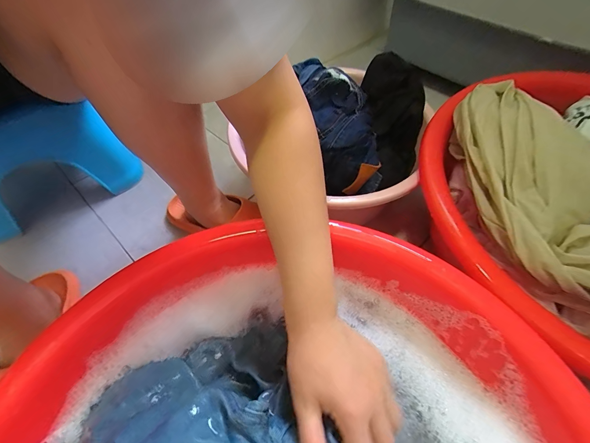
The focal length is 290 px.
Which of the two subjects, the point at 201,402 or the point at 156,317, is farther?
the point at 156,317

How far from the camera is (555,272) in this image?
0.941 ft

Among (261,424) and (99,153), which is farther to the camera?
(99,153)

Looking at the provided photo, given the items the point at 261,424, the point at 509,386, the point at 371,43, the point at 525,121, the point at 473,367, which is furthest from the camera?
the point at 371,43

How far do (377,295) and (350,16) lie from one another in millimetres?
1126

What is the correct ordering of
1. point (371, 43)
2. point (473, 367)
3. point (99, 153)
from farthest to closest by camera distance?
point (371, 43) > point (99, 153) > point (473, 367)

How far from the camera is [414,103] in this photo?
1.524ft

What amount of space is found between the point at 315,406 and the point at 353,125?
12.96 inches

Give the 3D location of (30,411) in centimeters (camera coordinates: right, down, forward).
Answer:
(-23.0, 16.5, 25.6)

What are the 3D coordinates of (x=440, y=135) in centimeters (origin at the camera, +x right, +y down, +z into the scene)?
(21.1, -12.5, 42.7)

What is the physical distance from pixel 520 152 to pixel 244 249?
340mm

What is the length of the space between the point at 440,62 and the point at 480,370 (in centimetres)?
82.0

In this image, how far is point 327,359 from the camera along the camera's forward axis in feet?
0.810

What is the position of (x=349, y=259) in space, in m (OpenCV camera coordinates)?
(0.064, 0.044, 0.345)

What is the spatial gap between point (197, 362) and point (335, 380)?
15.9 cm

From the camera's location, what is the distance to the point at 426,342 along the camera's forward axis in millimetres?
330

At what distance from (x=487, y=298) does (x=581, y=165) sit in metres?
0.191

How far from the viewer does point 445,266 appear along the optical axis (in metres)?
0.307

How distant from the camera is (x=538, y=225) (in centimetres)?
30.7

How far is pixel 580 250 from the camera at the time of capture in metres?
0.282

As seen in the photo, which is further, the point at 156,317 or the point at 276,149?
the point at 156,317

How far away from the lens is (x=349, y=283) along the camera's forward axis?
0.364 m

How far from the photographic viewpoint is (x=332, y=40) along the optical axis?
121.5 cm
